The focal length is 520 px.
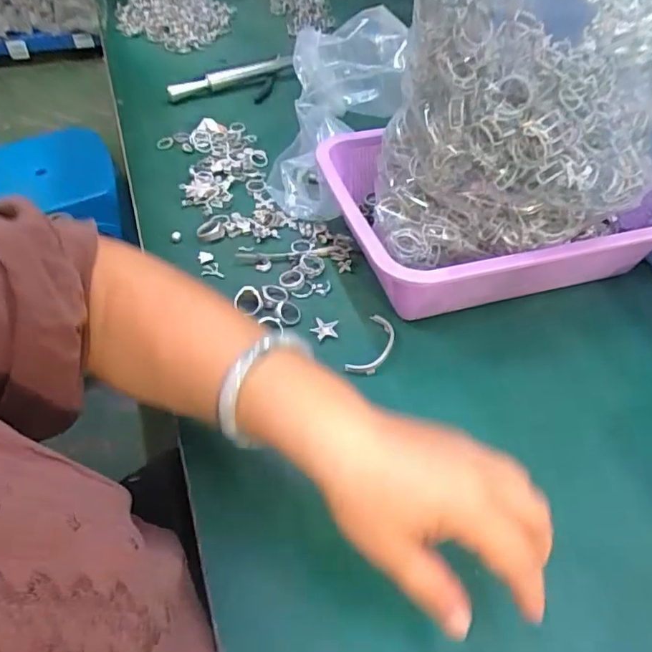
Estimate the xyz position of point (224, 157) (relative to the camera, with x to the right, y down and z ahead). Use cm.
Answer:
(-11.8, -19.7, 61.4)

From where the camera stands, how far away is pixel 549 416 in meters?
0.398

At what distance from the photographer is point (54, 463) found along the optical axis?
0.234 metres

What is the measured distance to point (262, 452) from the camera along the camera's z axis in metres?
0.374

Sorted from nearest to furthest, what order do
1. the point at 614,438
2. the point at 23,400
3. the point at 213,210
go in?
the point at 23,400 < the point at 614,438 < the point at 213,210

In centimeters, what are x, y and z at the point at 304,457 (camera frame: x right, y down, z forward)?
(-1.1, 6.4, 25.5)

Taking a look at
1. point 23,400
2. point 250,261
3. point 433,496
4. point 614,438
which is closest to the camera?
point 433,496

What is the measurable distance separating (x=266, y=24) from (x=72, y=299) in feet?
2.641

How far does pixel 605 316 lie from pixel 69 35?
239.0 cm

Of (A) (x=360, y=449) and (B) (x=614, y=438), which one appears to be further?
(B) (x=614, y=438)

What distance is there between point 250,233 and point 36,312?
28.9 cm

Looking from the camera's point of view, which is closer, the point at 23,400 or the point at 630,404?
the point at 23,400

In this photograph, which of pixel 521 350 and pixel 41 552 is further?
pixel 521 350

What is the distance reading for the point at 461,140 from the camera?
1.176 feet

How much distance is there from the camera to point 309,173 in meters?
0.586

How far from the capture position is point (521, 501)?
249mm

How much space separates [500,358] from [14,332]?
1.129 feet

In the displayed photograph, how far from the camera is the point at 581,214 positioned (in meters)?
0.390

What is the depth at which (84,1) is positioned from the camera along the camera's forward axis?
2.015 meters

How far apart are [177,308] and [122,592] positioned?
0.148 metres

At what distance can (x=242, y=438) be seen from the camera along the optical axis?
28.7cm

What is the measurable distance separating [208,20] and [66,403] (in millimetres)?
774

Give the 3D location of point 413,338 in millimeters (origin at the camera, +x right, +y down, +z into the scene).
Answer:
(75, 11, 453)
